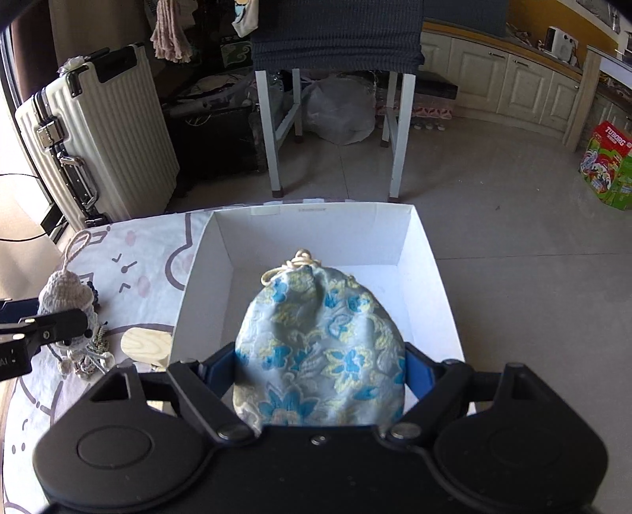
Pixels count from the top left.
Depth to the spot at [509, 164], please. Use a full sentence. Along the camera's viewing axis, the spot at [509, 164] is 98.4 centimetres out.
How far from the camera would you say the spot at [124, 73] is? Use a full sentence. Relative to the camera, the spot at [124, 73] sits at a depth of 44.3 centimetres.
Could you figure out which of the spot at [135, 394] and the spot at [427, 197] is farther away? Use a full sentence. Between the spot at [135, 394] and the spot at [427, 197], the one lying at greater depth is the spot at [427, 197].
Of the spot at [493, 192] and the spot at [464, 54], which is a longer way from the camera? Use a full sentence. When the spot at [493, 192] and the spot at [464, 54] are compared by camera distance, the farther is the spot at [464, 54].
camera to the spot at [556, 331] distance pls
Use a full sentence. The camera sees the spot at [556, 331] at a depth of 53.0 centimetres.
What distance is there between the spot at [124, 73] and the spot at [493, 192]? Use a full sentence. Taking depth into account, the spot at [124, 73] and the spot at [493, 192] are 113.1 centimetres apart.
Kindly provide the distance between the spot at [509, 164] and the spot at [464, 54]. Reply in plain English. Straight-line distance, the spot at [509, 164] to the spot at [464, 54]: 60.6 centimetres.
